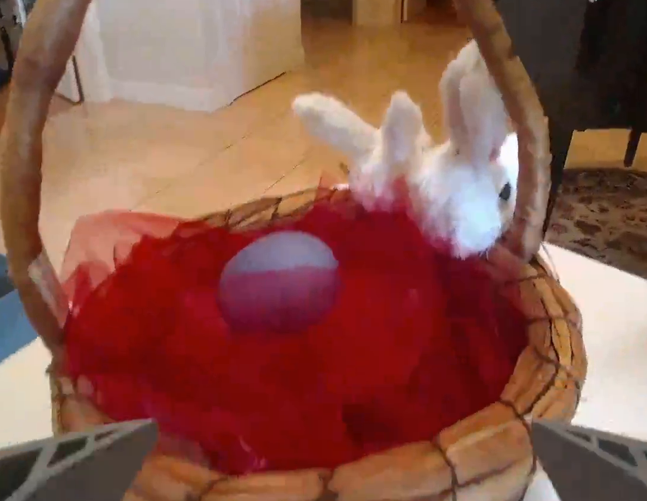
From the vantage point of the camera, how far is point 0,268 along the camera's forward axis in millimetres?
1399

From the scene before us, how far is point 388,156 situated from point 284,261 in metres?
0.104

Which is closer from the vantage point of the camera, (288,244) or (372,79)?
(288,244)

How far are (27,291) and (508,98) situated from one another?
0.654 ft

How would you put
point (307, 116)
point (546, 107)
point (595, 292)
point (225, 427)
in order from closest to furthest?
point (225, 427)
point (307, 116)
point (595, 292)
point (546, 107)

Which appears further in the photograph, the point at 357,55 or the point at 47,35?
the point at 357,55

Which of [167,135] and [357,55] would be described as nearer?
[167,135]

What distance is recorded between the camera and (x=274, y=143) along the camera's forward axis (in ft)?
9.154

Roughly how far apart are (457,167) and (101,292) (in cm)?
17.1

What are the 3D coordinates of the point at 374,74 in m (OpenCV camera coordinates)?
(0.327, -1.116, 3.659)

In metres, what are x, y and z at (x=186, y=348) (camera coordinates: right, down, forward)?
(-0.051, 0.037, 0.217)

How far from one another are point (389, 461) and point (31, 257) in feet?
0.462

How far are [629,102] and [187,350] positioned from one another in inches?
46.82

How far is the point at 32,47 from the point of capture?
16.5 cm

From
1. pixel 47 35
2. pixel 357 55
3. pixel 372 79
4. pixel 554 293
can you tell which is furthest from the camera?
pixel 357 55

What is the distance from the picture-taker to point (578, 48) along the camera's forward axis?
3.787ft

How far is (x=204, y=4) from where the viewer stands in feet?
9.527

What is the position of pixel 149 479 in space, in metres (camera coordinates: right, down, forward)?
(-0.057, 0.075, 0.185)

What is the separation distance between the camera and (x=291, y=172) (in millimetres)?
2519

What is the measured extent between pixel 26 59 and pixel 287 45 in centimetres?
376.2

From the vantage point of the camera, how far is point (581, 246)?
6.454ft

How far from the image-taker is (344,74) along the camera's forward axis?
3664mm

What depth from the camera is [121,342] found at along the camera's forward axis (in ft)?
0.709
